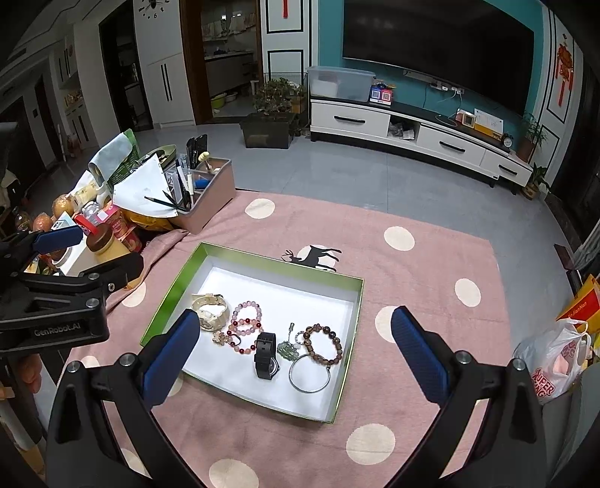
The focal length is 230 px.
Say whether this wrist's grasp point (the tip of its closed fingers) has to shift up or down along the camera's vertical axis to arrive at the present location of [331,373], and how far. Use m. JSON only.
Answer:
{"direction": "down", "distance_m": 0.150}

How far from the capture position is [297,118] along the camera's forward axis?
1710 millimetres

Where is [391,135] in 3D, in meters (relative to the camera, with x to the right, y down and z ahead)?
(0.731, -0.833, 1.534)

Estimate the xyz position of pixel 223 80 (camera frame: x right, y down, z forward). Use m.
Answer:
(-1.013, -2.262, 2.498)

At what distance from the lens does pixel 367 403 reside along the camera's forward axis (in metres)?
0.261

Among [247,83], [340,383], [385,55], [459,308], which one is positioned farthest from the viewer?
[247,83]

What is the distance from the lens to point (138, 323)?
0.337 meters

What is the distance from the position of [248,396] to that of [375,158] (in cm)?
170.8

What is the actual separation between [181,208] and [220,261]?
162 mm

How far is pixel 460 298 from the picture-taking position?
0.362 m

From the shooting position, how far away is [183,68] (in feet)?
5.593

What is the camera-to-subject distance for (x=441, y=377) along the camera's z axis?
6.1cm

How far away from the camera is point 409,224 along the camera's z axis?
496 mm

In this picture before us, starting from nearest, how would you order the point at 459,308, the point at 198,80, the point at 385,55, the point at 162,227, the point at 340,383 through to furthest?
1. the point at 340,383
2. the point at 459,308
3. the point at 162,227
4. the point at 385,55
5. the point at 198,80

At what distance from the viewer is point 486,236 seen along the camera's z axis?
1.075m

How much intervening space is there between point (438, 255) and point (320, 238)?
265 mm

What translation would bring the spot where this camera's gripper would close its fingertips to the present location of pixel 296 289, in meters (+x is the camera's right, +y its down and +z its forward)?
(-0.002, 0.040, 0.259)

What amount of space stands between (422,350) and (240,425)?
0.971 ft

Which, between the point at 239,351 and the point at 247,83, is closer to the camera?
the point at 239,351

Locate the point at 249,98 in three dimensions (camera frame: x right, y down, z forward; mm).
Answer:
(-710, -2178, 2932)

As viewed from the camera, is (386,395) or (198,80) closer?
(386,395)

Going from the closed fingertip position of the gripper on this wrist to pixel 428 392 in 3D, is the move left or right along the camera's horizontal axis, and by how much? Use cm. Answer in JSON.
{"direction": "right", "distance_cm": 5.2}

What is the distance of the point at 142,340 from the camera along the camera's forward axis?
251 mm

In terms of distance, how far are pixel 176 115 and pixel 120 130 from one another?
4.869 feet

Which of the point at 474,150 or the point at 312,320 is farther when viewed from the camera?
the point at 474,150

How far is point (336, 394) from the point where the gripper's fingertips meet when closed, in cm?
19.6

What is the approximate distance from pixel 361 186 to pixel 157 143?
216.3cm
